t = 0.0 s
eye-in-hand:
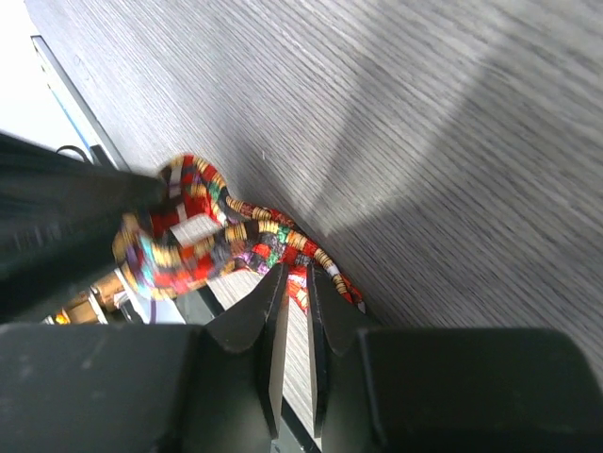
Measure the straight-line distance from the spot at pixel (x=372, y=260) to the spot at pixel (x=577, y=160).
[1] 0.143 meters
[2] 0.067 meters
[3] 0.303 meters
[2]
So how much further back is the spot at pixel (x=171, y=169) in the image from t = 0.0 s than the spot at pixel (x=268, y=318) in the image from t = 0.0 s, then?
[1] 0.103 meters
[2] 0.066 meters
[2]
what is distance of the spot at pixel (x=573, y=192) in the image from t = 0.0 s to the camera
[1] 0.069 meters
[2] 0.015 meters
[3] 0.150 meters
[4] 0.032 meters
[1]
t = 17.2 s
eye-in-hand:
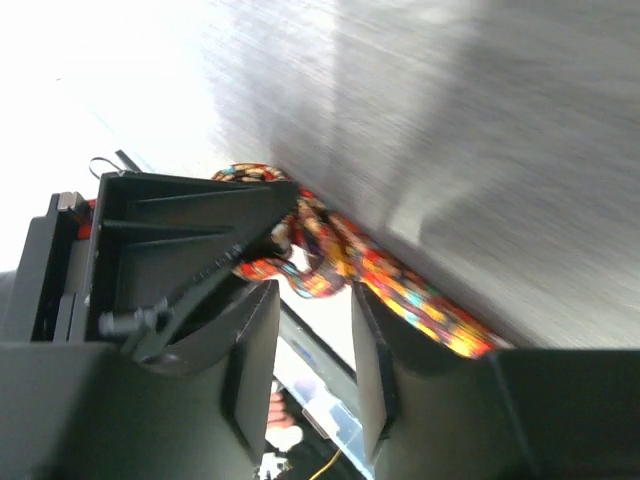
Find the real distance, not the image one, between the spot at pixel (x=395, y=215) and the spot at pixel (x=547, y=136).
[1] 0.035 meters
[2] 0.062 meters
[2]
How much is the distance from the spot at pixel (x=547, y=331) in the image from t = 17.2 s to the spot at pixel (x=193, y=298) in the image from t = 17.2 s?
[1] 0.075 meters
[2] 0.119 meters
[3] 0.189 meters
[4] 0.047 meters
[2]
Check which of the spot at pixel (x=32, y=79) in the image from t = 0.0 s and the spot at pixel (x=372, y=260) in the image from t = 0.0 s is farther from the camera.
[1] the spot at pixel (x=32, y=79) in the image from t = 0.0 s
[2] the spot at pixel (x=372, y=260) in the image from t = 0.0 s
[1]
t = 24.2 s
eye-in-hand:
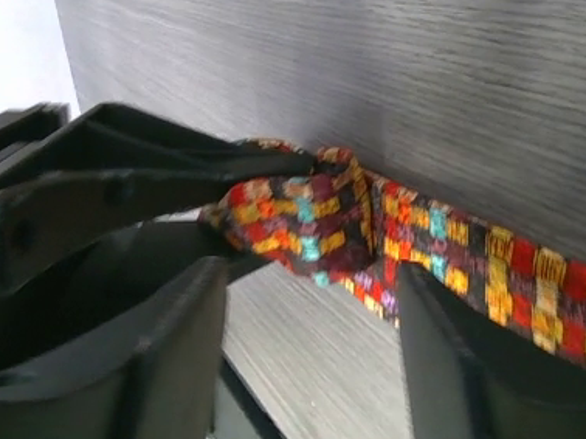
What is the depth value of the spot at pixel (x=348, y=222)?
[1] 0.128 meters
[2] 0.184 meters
[2]
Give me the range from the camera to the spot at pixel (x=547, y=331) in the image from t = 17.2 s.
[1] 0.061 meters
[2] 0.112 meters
[2]
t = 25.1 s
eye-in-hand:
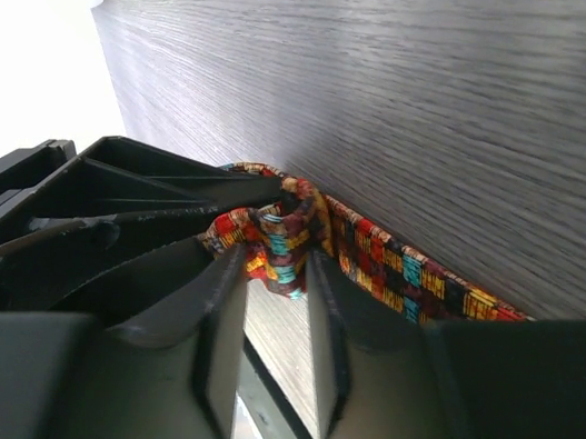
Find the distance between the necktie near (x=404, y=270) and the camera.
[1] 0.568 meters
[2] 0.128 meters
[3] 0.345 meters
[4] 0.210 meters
[2]
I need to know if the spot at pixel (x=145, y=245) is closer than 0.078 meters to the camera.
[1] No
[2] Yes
[1]
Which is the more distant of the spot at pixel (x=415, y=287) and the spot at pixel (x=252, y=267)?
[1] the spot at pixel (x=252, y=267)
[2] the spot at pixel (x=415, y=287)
[1]
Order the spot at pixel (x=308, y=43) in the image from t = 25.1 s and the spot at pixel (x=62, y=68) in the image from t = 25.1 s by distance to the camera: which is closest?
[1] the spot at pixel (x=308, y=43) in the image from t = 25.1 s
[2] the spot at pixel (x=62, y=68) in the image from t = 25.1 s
[1]
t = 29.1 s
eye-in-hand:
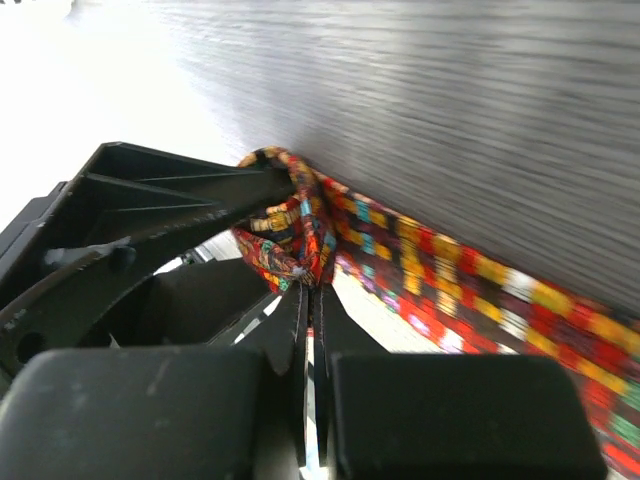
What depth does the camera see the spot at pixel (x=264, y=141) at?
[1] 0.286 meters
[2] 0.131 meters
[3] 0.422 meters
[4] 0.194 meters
[4]
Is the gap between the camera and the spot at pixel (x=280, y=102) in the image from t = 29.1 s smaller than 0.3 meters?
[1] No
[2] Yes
[2]
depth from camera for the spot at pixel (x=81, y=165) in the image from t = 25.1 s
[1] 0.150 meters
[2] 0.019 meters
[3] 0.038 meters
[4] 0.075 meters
[1]
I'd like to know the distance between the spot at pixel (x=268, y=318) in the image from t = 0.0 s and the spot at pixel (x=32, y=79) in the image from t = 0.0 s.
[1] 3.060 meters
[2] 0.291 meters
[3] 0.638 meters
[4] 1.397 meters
[3]
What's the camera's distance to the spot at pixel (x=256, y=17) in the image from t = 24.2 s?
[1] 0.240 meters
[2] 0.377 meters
[1]
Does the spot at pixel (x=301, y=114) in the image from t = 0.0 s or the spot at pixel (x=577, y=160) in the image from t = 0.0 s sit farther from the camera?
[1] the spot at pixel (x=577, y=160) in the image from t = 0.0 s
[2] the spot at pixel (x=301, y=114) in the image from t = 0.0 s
[2]
